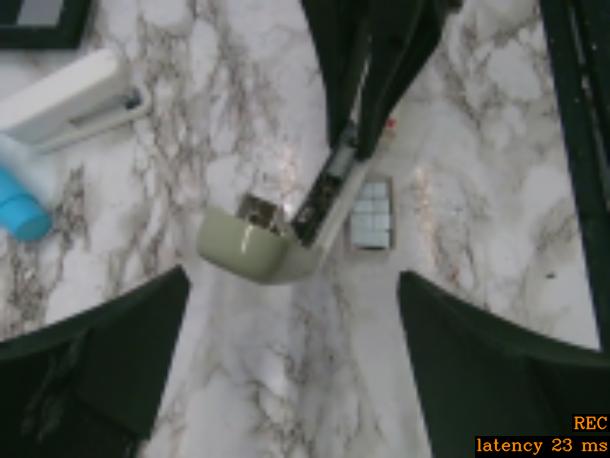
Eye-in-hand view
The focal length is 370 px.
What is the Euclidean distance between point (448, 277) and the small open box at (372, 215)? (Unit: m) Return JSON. {"result_m": 0.067}
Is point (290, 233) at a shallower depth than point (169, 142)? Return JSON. {"result": true}
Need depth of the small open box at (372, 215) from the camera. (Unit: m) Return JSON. {"result_m": 0.264}
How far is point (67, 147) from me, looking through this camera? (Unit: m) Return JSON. {"result_m": 0.301}
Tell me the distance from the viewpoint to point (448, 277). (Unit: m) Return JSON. {"result_m": 0.256}
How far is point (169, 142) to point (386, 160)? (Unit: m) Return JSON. {"result_m": 0.172}
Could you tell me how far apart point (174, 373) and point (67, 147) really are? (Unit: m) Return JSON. {"result_m": 0.203}
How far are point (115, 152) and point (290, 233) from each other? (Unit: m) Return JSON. {"result_m": 0.198}
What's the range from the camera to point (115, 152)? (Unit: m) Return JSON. {"result_m": 0.297}
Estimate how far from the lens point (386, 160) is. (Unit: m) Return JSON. {"result_m": 0.284}
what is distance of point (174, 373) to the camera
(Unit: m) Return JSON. {"result_m": 0.247}
